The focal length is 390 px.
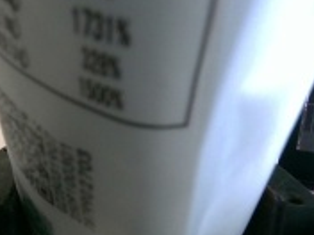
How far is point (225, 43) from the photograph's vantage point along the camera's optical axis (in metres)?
0.041

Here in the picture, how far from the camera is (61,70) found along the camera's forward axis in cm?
4.6

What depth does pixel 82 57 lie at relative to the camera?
43mm

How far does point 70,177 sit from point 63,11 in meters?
0.026

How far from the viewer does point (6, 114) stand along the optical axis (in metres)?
0.059

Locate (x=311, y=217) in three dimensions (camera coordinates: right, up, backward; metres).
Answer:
(0.029, -0.019, -0.078)

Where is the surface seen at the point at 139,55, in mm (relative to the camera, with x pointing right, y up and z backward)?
(-2, 6, -41)

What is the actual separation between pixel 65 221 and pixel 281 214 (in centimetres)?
4.2

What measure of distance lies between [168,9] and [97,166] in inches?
0.96

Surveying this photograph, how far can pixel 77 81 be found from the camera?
0.149 feet

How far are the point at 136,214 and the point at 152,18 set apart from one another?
0.098 feet

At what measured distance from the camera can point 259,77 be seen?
48mm

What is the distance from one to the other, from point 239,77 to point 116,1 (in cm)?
1.6

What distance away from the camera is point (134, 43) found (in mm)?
41

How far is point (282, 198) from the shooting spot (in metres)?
0.080

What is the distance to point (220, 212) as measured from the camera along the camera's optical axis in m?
0.063

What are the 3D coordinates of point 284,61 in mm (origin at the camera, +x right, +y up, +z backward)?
(15, 6, -49)

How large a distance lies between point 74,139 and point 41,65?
11 millimetres
